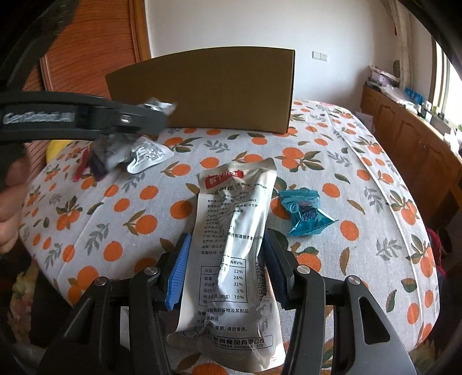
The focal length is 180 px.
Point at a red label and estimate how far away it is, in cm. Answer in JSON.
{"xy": [214, 180], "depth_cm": 16.0}
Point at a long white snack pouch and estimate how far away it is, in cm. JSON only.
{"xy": [230, 320], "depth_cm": 7.0}
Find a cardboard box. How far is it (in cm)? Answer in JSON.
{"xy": [225, 87], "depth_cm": 20.5}
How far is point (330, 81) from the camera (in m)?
1.446
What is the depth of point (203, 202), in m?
0.146
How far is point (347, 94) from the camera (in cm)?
147.6
